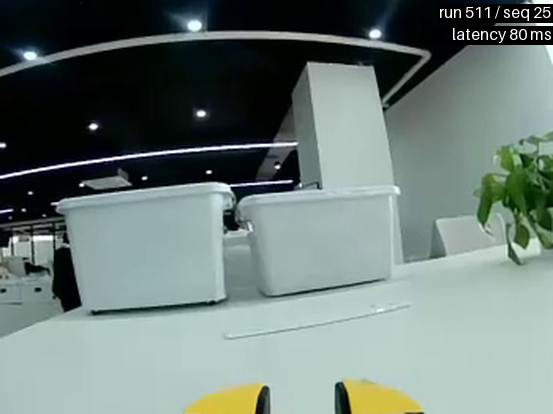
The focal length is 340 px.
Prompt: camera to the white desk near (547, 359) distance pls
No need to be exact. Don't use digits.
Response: eighteen centimetres

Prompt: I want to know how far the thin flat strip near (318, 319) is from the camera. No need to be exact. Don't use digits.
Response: forty-nine centimetres

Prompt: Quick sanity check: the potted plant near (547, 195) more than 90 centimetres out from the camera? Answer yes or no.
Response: no

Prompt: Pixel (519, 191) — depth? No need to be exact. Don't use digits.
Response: sixty-three centimetres

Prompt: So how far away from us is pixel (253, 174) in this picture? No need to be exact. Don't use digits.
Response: five hundred ninety-nine centimetres

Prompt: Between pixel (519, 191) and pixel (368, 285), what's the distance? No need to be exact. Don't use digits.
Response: forty-four centimetres

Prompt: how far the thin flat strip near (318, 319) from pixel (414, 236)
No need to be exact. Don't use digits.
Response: three hundred eighty-four centimetres

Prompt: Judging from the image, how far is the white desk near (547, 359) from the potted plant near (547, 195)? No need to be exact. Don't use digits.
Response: sixty centimetres

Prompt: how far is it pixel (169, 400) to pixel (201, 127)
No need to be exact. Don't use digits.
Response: four hundred seventy-four centimetres

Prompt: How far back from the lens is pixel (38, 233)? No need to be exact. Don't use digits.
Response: four hundred ninety centimetres

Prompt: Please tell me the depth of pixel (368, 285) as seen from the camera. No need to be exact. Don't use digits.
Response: seventy-eight centimetres

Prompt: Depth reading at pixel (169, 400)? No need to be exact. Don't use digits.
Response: twenty-four centimetres

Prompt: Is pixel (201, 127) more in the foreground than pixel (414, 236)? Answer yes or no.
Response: no

